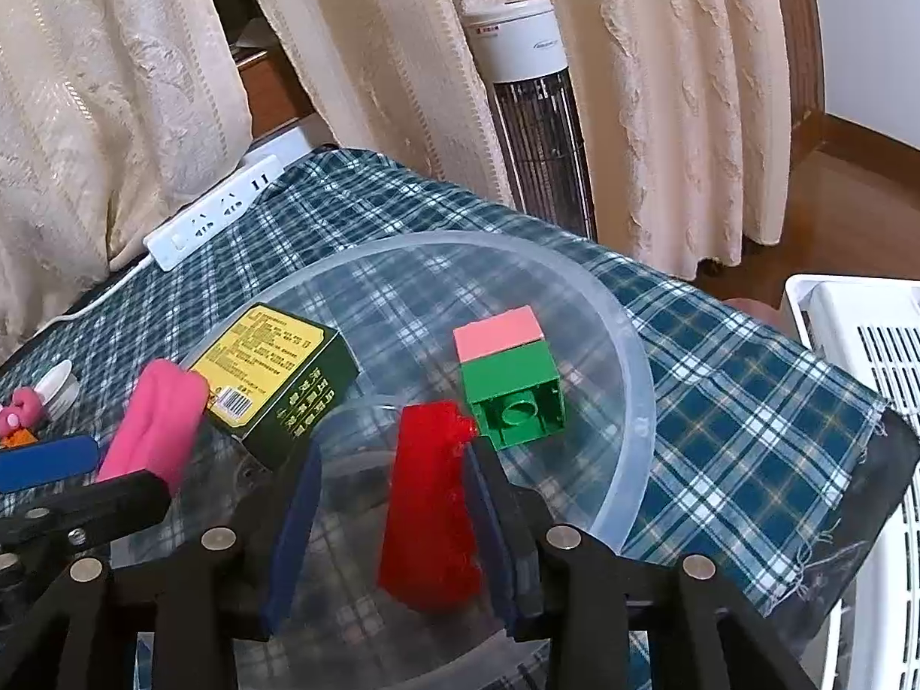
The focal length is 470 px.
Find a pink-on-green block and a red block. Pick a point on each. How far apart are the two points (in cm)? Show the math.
Pink-on-green block: pixel (514, 328), depth ≈ 16.5 cm
Red block: pixel (427, 562), depth ≈ 11.2 cm
Difference across the image ≈ 7.2 cm
Depth difference = 16.5 - 11.2 = 5.3 cm
Distance = sqrt(difference across the image^2 + depth difference^2) = sqrt(7.2^2 + 5.3^2) = 8.9 cm
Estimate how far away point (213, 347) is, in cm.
22.1
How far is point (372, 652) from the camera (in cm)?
12.4
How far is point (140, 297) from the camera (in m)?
0.450
